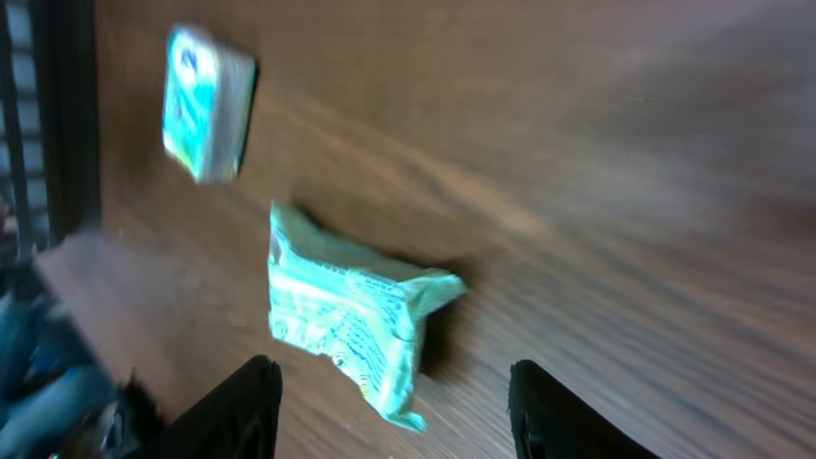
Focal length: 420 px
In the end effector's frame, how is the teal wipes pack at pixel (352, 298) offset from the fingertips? 2.2 cm left, 3.0 cm down and 7.7 cm forward.
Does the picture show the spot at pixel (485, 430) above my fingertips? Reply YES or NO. NO.
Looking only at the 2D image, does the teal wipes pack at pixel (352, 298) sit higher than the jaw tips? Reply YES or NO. YES.
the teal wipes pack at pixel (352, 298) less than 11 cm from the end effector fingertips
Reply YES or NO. YES.
